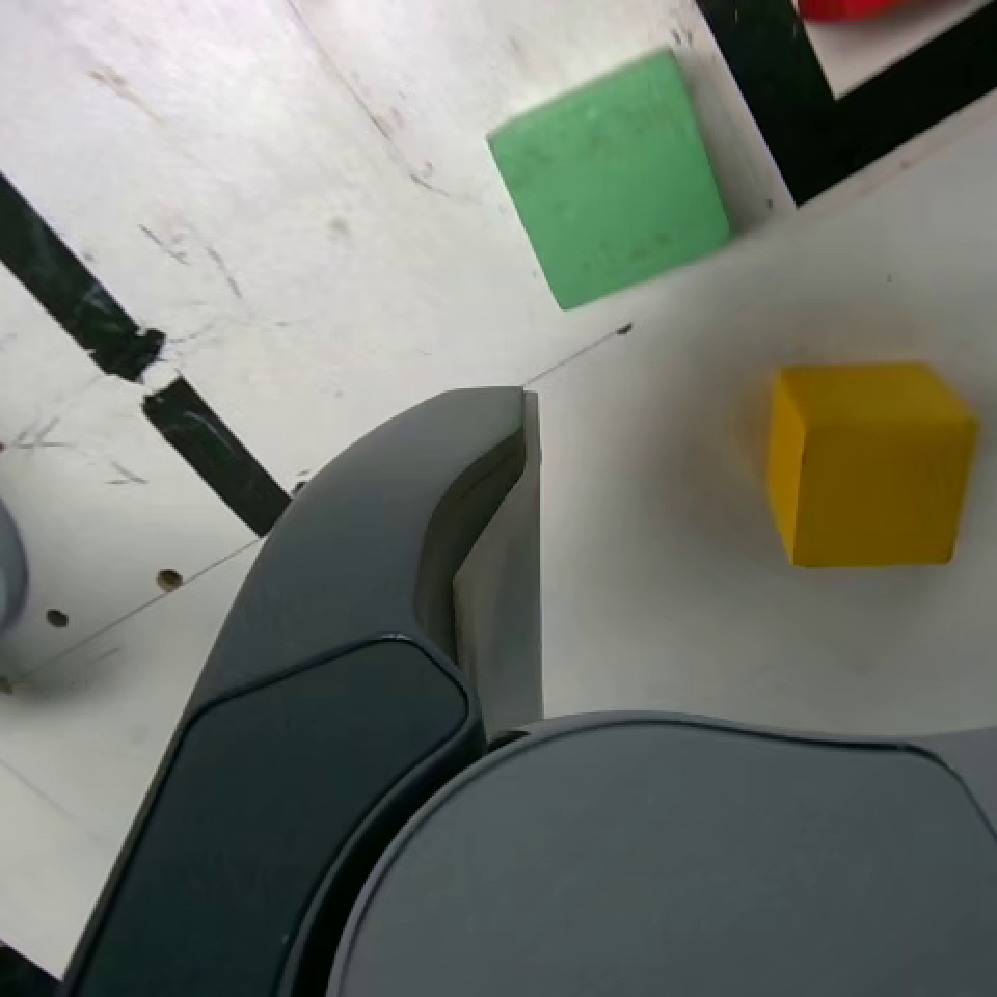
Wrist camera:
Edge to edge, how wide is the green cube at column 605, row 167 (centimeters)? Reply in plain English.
The span of the green cube at column 605, row 167 from edge to edge is 4.0cm.
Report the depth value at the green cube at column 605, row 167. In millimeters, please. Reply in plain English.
The green cube at column 605, row 167 sits 168mm from the camera.
